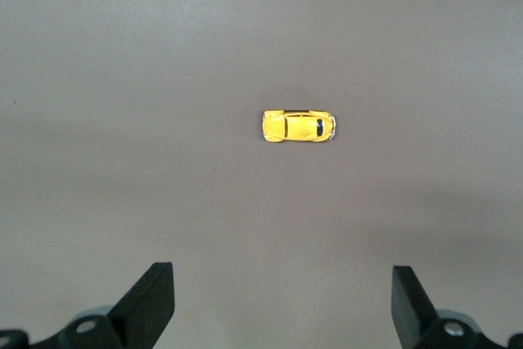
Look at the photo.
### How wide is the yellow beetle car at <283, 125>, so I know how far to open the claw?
4.4 cm

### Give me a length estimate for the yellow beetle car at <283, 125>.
10.8 cm

